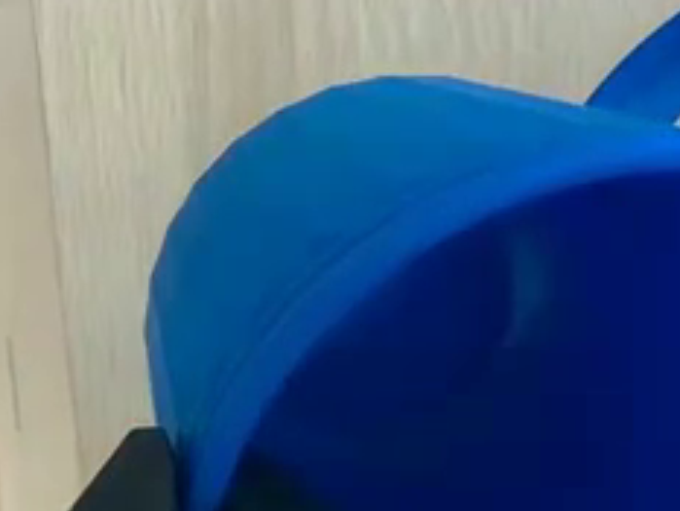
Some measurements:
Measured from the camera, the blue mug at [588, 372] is sixteen centimetres away.
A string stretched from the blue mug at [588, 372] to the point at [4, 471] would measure twenty-five centimetres.
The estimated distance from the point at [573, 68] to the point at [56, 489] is twenty-four centimetres.
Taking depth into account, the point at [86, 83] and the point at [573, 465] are twelve centimetres apart.
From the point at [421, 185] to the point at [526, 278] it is eight centimetres.
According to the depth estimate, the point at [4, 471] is thirty-four centimetres from the camera.
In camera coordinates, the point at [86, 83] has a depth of twenty centimetres.
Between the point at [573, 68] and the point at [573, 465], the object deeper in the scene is the point at [573, 68].
